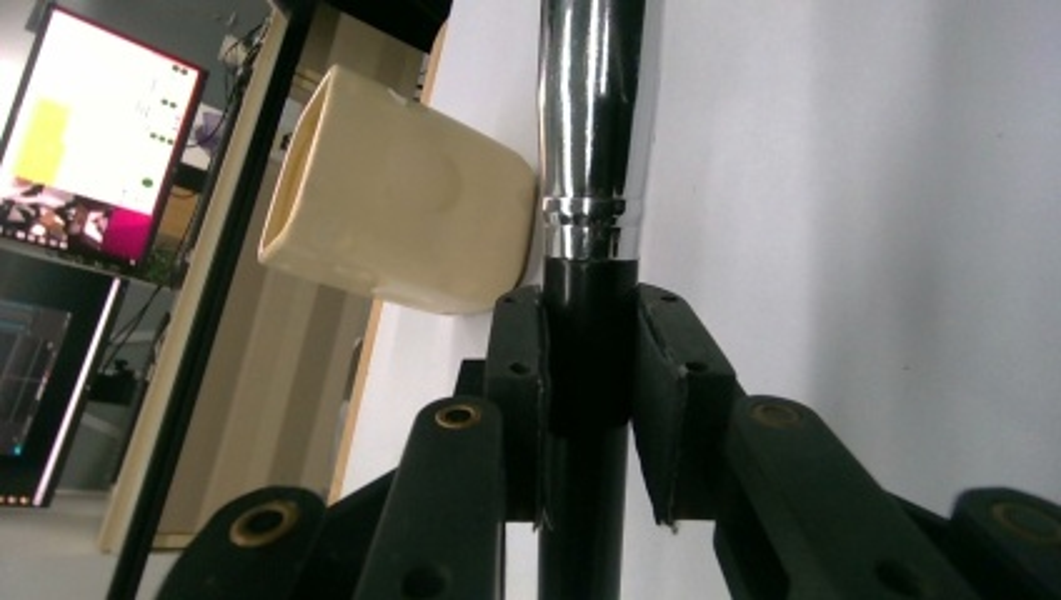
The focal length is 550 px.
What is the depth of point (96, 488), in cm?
168.2
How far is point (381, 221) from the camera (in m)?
0.224
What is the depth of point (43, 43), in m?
1.348
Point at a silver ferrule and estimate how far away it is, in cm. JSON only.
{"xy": [594, 156], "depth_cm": 7.7}
